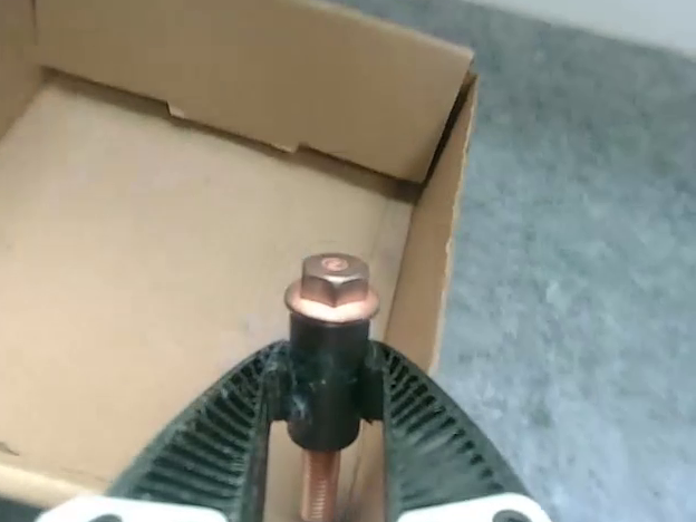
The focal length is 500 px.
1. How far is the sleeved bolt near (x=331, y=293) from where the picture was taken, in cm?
Estimated at 10.2 centimeters.
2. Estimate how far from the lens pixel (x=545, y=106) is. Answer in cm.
The camera is 22.9 centimeters from pixel (x=545, y=106).
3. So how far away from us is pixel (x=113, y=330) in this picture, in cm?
Roughly 16.2 centimeters.
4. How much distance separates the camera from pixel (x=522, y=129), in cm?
Around 22.0 centimeters.
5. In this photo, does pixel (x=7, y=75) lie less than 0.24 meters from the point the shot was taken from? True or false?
True
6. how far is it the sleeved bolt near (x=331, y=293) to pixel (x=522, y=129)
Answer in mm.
Somewhere around 156 millimeters.
